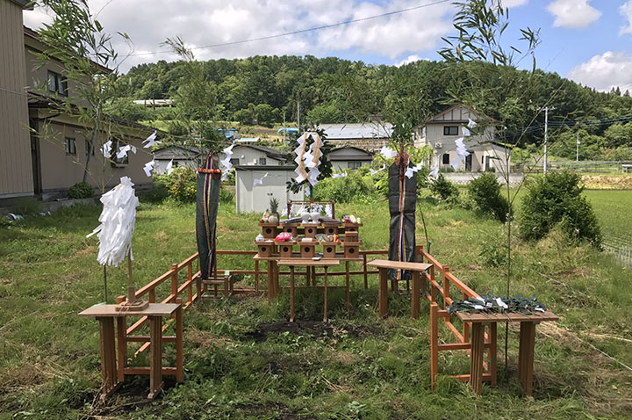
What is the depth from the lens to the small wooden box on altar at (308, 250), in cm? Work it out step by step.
Edge pixels: (299, 250), (315, 250)
Actual span across the line of sight ≈ 22.5 cm
Apparent span = 315 - 299 = 16 px
Focal length ≈ 430 px
Depth = focal length * actual span / apparent span = 430 * 22.5 / 16 = 604.7 cm
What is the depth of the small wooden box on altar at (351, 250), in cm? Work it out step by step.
Edge pixels: (351, 242), (351, 259)
Actual span across the line of sight ≈ 24.4 cm
Apparent span = 259 - 242 = 17 px
Depth = focal length * actual span / apparent span = 430 * 24.4 / 17 = 617.2 cm
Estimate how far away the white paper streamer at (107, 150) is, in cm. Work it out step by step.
Edge pixels: (109, 139), (107, 158)
Actual span across the line of sight ≈ 22.4 cm
Apparent span = sqrt((109 - 107)^2 + (158 - 139)^2) = 19 px
Depth = focal length * actual span / apparent span = 430 * 22.4 / 19 = 506.9 cm
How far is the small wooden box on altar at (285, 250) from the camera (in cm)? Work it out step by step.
Edge pixels: (276, 245), (293, 245)
Actual span across the line of sight ≈ 25.0 cm
Apparent span = 293 - 276 = 17 px
Depth = focal length * actual span / apparent span = 430 * 25.0 / 17 = 632.4 cm
